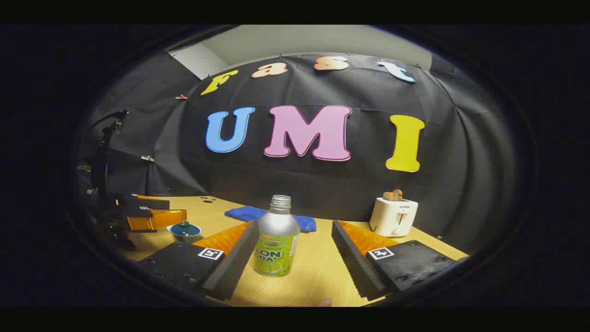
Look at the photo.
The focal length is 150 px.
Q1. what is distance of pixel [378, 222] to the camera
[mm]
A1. I'd say 382 mm.

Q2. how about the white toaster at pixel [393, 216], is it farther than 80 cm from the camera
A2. no

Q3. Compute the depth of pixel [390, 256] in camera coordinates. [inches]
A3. 2.4 in.

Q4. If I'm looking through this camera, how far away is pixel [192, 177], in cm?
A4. Roughly 65.9 cm.

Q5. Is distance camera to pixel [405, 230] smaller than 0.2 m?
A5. no

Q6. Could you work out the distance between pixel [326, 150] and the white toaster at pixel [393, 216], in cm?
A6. Around 34.5 cm.

